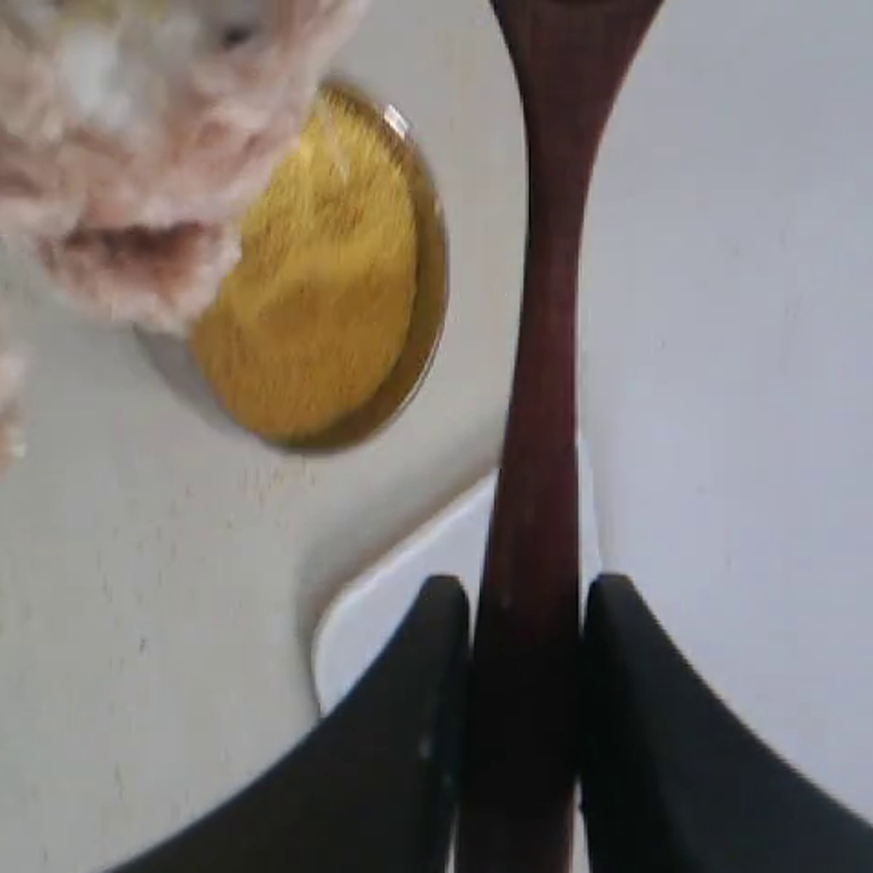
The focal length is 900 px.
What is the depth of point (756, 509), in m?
0.591
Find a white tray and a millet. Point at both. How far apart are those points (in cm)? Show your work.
White tray: at (379, 614), depth ≈ 48.7 cm
Millet: at (317, 275), depth ≈ 37.3 cm
Offset across the image ≈ 16.7 cm
Depth offset = 48.7 - 37.3 = 11.4 cm
Total distance = sqrt(offset across the image^2 + depth offset^2) = sqrt(16.7^2 + 11.4^2) = 20.2 cm
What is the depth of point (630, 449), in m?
0.640
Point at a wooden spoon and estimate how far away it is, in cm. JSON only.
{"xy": [544, 366], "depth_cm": 11.1}
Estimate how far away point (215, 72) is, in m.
0.196
